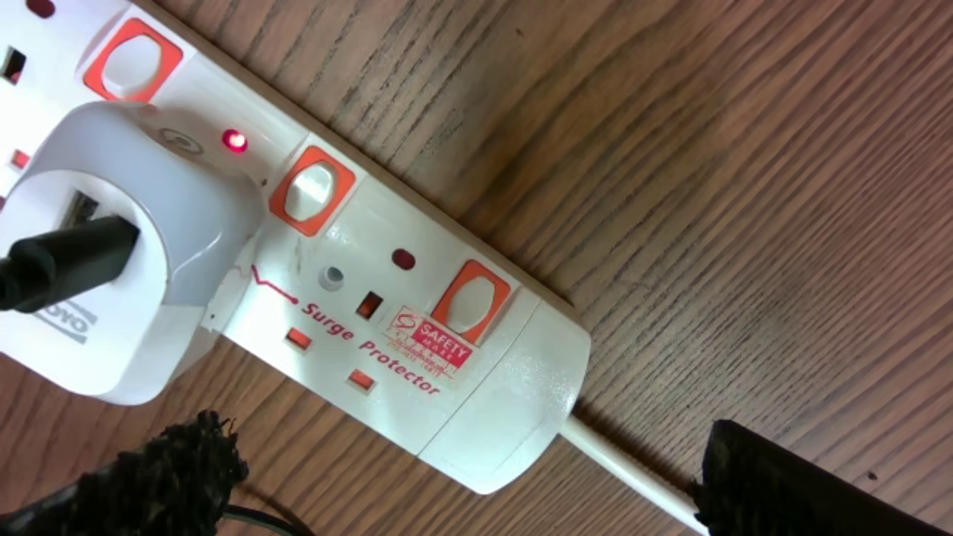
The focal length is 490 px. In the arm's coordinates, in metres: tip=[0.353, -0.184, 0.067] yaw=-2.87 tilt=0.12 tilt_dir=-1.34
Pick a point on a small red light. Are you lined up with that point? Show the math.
Small red light: at (233, 139)
Where the gripper would land: (472, 336)
Error right in the picture ≈ -0.064 m
Error up in the picture ≈ 0.055 m
Picture right, in the arm's axes = (cos(yaw), sin(yaw)) = (cos(-2.87), sin(-2.87)) = (-0.963, -0.268)
Picture up, in the arm's axes = (-sin(yaw), cos(yaw)) = (0.268, -0.963)
Move = error right × picture right + error up × picture up = -0.064 × (-0.963, -0.268) + 0.055 × (0.268, -0.963) = (0.076, -0.036) m
Goal = tip + move = (0.353, -0.184) + (0.076, -0.036) = (0.429, -0.220) m
Distance to move = √(0.076² + (-0.036)²) = 0.084 m
Lined up (within 0.02 m)? 0.084 ≥ 0.02, so no
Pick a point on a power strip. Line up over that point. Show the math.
Power strip: at (392, 313)
Where the gripper would land: (472, 336)
Error right in the picture ≈ -0.023 m
Error up in the picture ≈ 0.006 m
Picture right, in the arm's axes = (cos(yaw), sin(yaw)) = (cos(-2.87), sin(-2.87)) = (-0.963, -0.268)
Picture up, in the arm's axes = (-sin(yaw), cos(yaw)) = (0.268, -0.963)
Move = error right × picture right + error up × picture up = -0.023 × (-0.963, -0.268) + 0.006 × (0.268, -0.963) = (0.024, 0.000) m
Goal = tip + move = (0.353, -0.184) + (0.024, 0.000) = (0.377, -0.184) m
Distance to move = √(0.024² + 0.000²) = 0.024 m
Already lined up (within 0.02 m)? 0.024 ≥ 0.02, so no
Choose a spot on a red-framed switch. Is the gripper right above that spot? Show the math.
Red-framed switch: at (316, 185)
Where the gripper would land: (472, 336)
Error right in the picture ≈ -0.043 m
Error up in the picture ≈ 0.043 m
Picture right, in the arm's axes = (cos(yaw), sin(yaw)) = (cos(-2.87), sin(-2.87)) = (-0.963, -0.268)
Picture up, in the arm's axes = (-sin(yaw), cos(yaw)) = (0.268, -0.963)
Move = error right × picture right + error up × picture up = -0.043 × (-0.963, -0.268) + 0.043 × (0.268, -0.963) = (0.053, -0.030) m
Goal = tip + move = (0.353, -0.184) + (0.053, -0.030) = (0.406, -0.214) m
Distance to move = √(0.053² + (-0.030)²) = 0.061 m
Lined up (within 0.02 m)? 0.061 ≥ 0.02, so no
